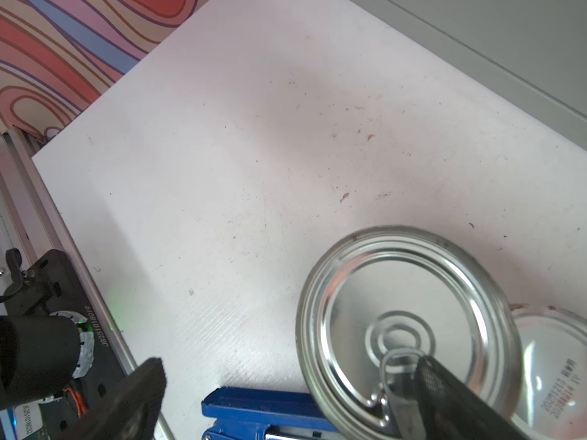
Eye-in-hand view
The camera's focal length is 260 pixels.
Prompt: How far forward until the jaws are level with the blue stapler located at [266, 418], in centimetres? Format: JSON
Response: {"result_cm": 4}

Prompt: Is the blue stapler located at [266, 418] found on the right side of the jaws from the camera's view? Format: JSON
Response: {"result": false}

